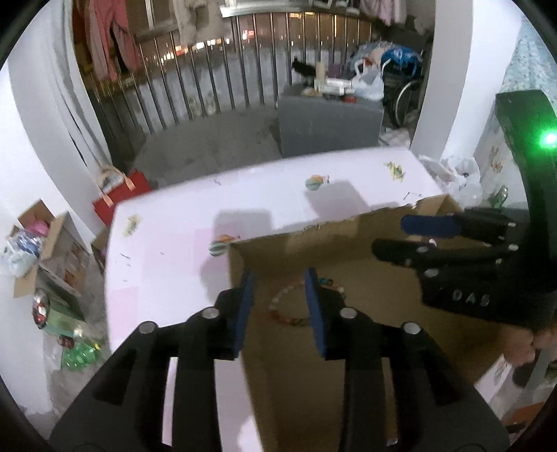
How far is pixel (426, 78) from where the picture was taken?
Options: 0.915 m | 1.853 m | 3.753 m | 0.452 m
0.915 m
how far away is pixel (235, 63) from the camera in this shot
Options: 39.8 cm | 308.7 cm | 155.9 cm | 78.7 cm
155.9 cm
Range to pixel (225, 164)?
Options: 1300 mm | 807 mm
1300 mm
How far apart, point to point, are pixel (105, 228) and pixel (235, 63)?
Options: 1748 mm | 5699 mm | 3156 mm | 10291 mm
1748 mm
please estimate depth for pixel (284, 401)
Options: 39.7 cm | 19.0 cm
19.0 cm
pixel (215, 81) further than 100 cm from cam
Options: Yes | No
Yes
